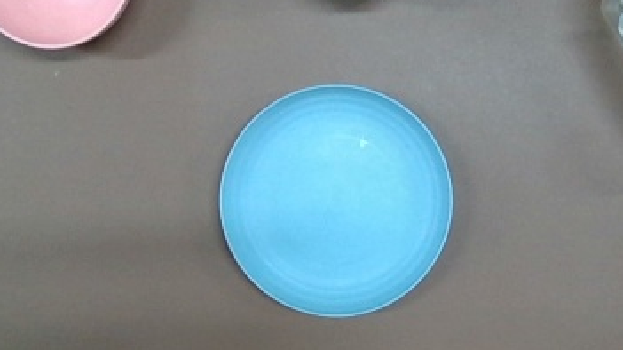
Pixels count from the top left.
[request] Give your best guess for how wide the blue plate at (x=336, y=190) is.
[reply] Roughly 20.2cm
